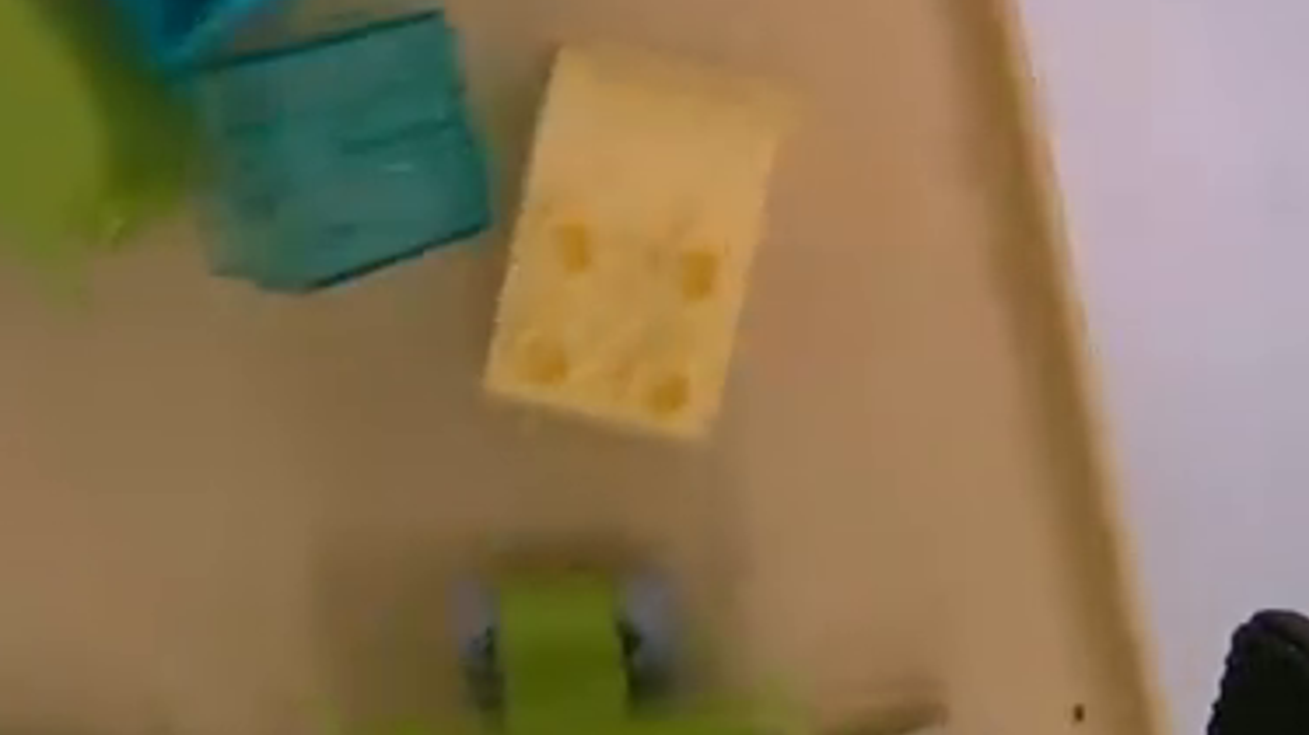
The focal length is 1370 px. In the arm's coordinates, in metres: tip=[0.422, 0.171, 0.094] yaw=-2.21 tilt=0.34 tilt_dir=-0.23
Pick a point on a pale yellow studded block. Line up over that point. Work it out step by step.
Pale yellow studded block: at (656, 152)
Going straight down, the gripper lands at: (665, 357)
Gap right in the picture: about -0.002 m
Gap up in the picture: about 0.027 m
Picture right, in the arm's axes = (cos(yaw), sin(yaw)) = (cos(-2.21), sin(-2.21)) = (-0.597, -0.803)
Picture up, in the arm's axes = (-sin(yaw), cos(yaw)) = (0.803, -0.597)
Move = gap right * picture right + gap up * picture up = -0.002 * (-0.597, -0.803) + 0.027 * (0.803, -0.597) = (0.023, -0.015) m
Goal = tip + move = (0.422, 0.171) + (0.023, -0.015) = (0.445, 0.156) m
Distance to move = sqrt(0.023^2 + (-0.015)^2) = 0.027 m
Already lined up (within 0.02 m)? 0.027 >= 0.02, so no
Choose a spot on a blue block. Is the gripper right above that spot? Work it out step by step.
Blue block: at (344, 152)
Going straight down, the gripper lands at: (665, 357)
Gap right in the picture: about -0.045 m
Gap up in the picture: about 0.027 m
Picture right, in the arm's axes = (cos(yaw), sin(yaw)) = (cos(-2.21), sin(-2.21)) = (-0.597, -0.803)
Picture up, in the arm's axes = (-sin(yaw), cos(yaw)) = (0.803, -0.597)
Move = gap right * picture right + gap up * picture up = -0.045 * (-0.597, -0.803) + 0.027 * (0.803, -0.597) = (0.049, 0.020) m
Goal = tip + move = (0.422, 0.171) + (0.049, 0.020) = (0.471, 0.191) m
Distance to move = sqrt(0.049^2 + 0.020^2) = 0.053 m
Lined up (within 0.02 m)? 0.053 >= 0.02, so no
